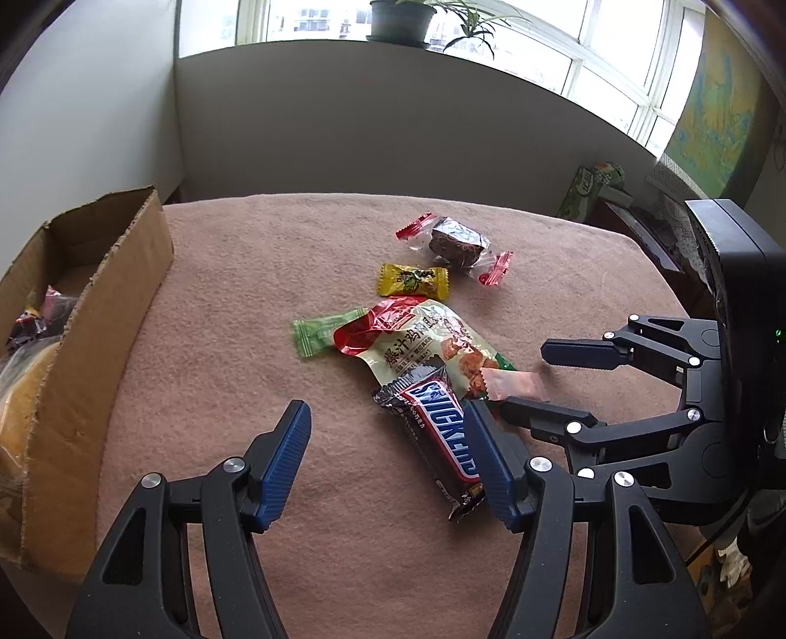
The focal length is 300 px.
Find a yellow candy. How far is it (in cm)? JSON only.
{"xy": [413, 280], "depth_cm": 20.7}
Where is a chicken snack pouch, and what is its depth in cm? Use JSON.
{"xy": [423, 344], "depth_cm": 16.6}
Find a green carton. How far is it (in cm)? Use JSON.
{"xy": [587, 189], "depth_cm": 70.4}
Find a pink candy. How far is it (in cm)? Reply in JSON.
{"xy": [516, 385], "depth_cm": 16.5}
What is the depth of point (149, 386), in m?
0.133
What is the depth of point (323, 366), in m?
0.164
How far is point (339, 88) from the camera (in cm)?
50.0
